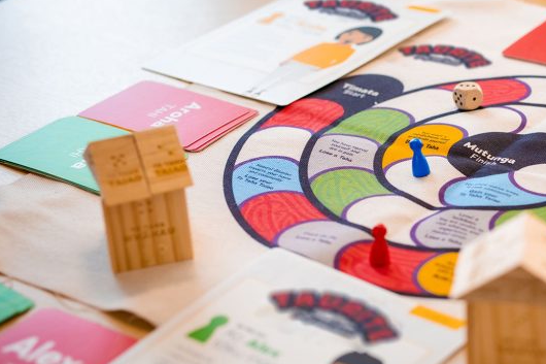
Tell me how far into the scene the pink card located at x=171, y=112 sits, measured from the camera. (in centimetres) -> Estimated at 95.1 centimetres.
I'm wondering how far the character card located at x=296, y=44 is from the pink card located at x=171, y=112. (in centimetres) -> It's about 11.0 centimetres.
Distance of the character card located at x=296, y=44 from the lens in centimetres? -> It's 102.5 centimetres away.
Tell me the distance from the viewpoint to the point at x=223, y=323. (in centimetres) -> Its depth is about 77.4 centimetres.
